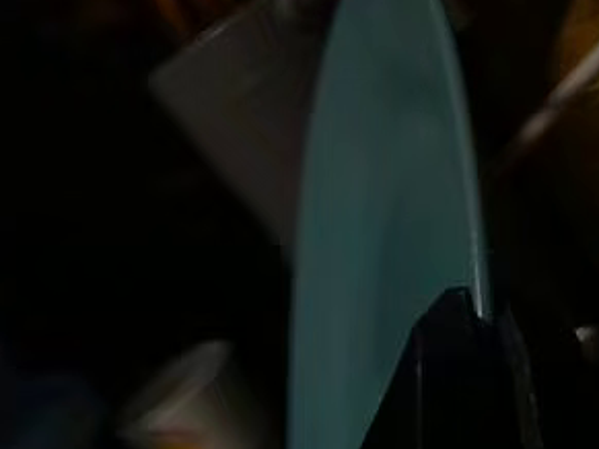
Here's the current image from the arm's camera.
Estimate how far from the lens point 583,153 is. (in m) 0.427
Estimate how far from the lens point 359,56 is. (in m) 0.194
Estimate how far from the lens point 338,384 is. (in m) 0.223
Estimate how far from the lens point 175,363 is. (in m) 0.583
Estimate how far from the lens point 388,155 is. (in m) 0.189
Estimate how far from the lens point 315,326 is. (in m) 0.235
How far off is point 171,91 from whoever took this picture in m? 0.399
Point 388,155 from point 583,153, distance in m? 0.272
